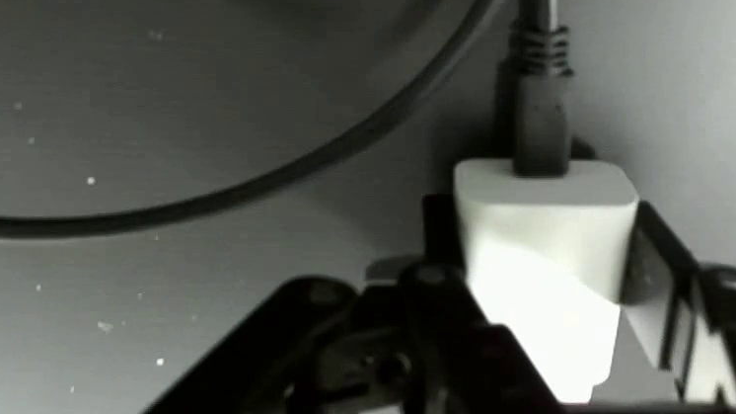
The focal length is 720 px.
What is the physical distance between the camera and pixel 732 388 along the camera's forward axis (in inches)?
3.65

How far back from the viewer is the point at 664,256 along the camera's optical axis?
13.6 centimetres

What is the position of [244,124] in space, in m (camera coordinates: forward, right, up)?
(0.164, -0.028, 0.019)

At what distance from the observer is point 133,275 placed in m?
0.185

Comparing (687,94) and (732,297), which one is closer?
(732,297)

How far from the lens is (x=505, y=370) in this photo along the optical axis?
94 mm

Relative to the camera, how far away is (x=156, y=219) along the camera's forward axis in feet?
0.539

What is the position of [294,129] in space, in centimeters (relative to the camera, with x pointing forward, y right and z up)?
(16.5, -1.7, 1.8)

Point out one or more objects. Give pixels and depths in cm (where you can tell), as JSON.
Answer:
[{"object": "cable", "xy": [21, 227]}, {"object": "block", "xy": [548, 220], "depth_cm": 14.7}]

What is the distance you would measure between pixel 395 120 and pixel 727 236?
0.095 metres

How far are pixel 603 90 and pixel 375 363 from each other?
84mm

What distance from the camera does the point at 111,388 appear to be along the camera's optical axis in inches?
8.09

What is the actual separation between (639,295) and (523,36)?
2.34 inches

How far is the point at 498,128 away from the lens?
0.165m

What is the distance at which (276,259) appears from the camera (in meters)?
0.184

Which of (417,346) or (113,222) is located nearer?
(417,346)

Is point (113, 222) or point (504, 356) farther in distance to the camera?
point (113, 222)

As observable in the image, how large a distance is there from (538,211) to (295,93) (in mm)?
59
